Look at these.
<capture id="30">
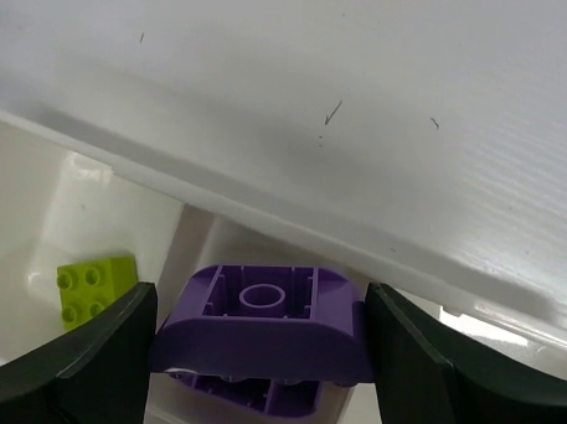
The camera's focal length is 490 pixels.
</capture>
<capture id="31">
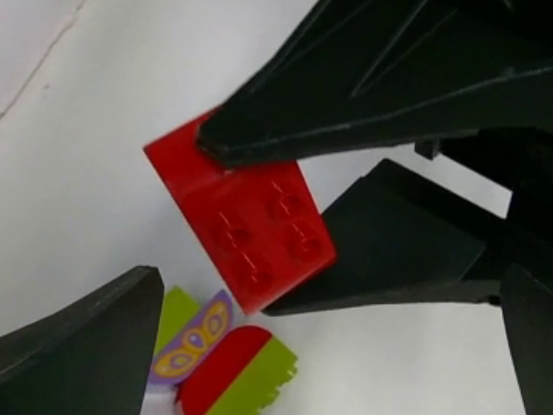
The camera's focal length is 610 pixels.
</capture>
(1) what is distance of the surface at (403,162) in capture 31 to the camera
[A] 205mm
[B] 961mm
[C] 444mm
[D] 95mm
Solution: C
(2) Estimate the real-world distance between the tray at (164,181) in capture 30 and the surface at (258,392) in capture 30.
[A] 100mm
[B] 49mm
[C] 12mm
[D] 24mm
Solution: A
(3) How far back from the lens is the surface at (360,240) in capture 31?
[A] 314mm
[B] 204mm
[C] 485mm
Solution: B
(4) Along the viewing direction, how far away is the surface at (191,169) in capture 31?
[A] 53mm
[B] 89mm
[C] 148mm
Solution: C
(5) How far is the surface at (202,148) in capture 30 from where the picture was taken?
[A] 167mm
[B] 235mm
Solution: B
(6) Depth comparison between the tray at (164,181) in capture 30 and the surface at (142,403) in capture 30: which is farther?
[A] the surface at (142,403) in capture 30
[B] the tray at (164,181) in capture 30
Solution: B
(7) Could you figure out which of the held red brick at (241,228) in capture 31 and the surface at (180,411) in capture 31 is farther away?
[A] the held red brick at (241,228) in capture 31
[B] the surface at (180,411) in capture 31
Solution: B
